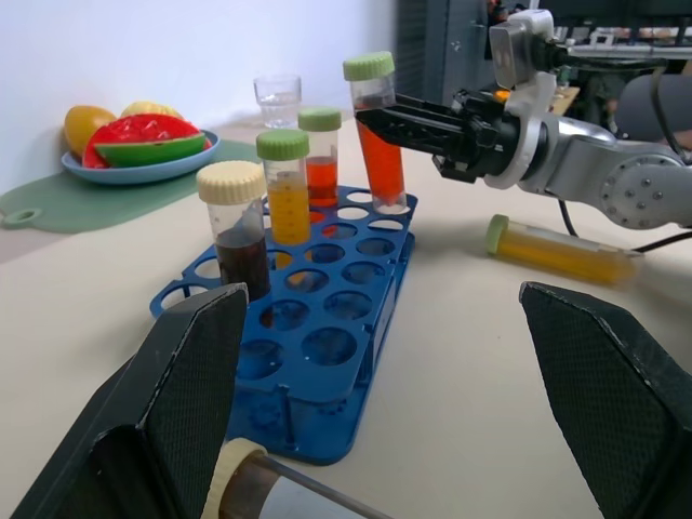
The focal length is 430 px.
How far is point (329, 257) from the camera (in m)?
0.307
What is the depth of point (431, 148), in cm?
31.2
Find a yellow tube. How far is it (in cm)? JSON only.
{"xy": [530, 245], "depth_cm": 35.5}
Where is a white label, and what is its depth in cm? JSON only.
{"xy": [289, 500], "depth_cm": 16.5}
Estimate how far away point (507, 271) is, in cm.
35.3
